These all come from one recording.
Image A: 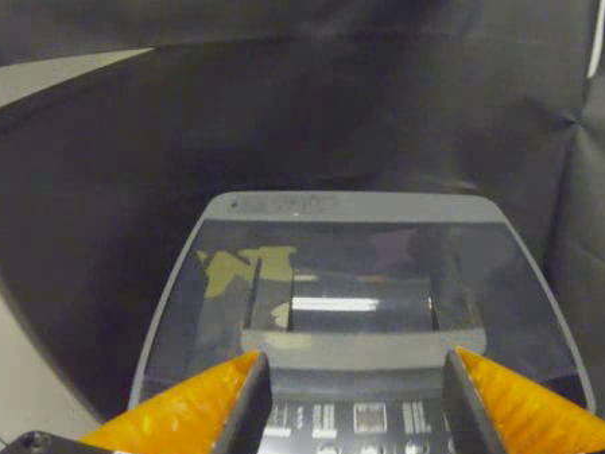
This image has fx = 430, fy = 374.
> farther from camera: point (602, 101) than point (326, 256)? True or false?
True
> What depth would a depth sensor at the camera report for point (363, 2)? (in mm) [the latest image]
672 mm
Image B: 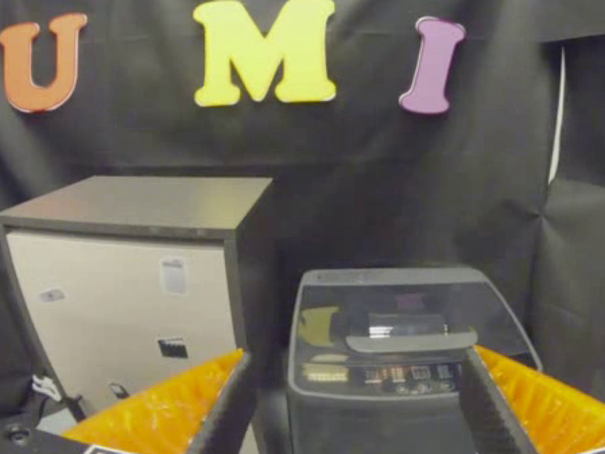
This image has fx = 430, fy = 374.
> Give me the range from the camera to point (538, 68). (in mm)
934 mm
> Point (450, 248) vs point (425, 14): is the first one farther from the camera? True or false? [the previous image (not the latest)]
False
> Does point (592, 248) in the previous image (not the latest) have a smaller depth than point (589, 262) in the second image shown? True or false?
True
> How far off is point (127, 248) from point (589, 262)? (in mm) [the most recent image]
994 mm
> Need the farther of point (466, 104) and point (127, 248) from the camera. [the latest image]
Point (466, 104)
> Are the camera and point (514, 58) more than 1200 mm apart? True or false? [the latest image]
False
